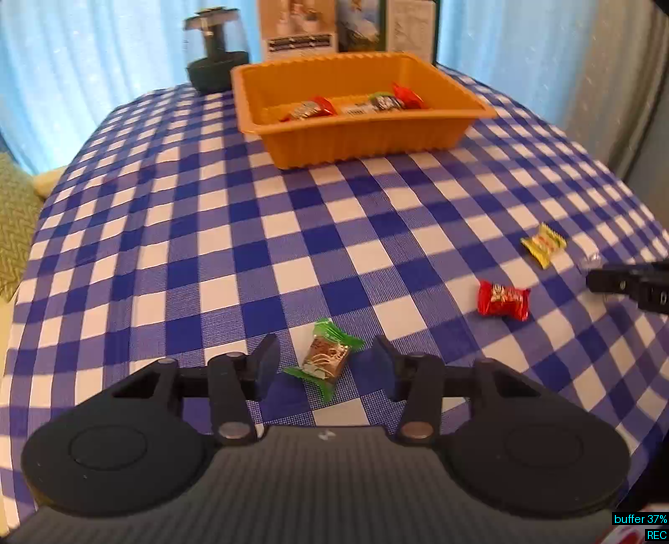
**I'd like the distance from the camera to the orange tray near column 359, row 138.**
~286 mm

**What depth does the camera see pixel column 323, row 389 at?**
~157 mm

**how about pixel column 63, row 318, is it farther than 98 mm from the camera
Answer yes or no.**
Yes

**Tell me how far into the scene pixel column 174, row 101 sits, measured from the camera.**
~483 mm

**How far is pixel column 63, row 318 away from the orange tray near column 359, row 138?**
~320 mm

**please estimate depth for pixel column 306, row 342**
~188 mm

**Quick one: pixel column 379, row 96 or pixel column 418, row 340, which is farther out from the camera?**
Pixel column 379, row 96

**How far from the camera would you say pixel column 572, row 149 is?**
~362 mm

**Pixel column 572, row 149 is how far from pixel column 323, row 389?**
~518 mm

